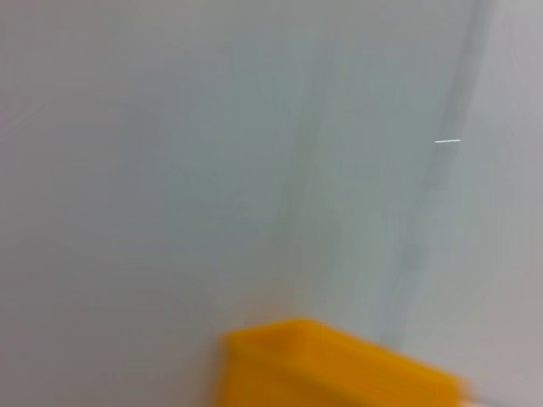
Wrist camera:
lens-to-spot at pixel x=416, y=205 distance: 32.4 inches
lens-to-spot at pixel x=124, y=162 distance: 13.6 inches
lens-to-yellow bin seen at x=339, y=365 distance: 21.1 inches
